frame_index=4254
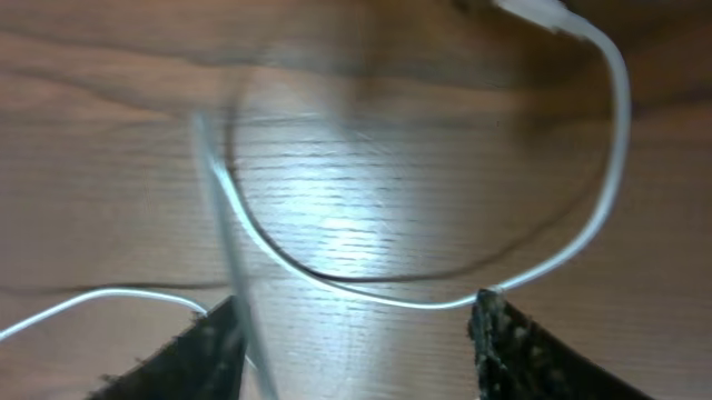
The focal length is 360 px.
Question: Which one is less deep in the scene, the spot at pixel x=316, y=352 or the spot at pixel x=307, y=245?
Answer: the spot at pixel x=307, y=245

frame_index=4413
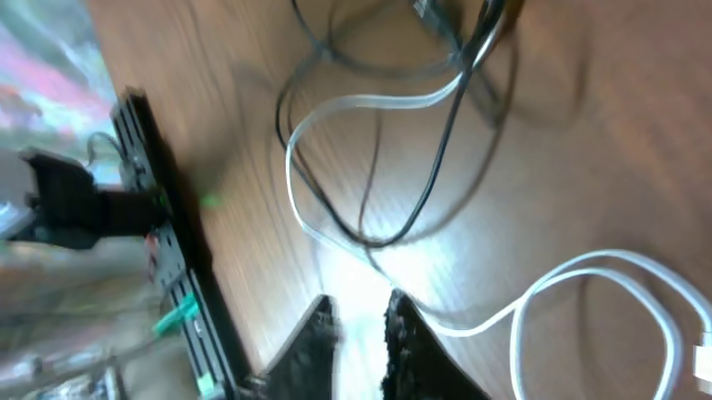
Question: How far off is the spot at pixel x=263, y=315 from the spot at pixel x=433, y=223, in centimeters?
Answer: roughly 21.1 cm

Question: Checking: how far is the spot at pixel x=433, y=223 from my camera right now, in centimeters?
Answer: roughly 28.0 cm

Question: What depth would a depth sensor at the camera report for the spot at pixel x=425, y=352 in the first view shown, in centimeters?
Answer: roughly 18.6 cm

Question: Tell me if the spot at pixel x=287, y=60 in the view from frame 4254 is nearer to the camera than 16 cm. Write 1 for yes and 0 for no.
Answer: 1

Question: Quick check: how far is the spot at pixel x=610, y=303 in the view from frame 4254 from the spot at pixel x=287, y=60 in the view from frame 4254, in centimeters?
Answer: roughly 16.7 cm

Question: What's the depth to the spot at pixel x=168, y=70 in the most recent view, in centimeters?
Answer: roughly 49.9 cm

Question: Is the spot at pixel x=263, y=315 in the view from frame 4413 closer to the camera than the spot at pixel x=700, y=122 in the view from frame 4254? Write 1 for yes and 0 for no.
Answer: 0

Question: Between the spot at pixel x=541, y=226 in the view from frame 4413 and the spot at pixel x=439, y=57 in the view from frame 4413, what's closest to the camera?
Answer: the spot at pixel x=541, y=226 in the view from frame 4413

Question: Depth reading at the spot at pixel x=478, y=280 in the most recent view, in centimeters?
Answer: roughly 26.0 cm

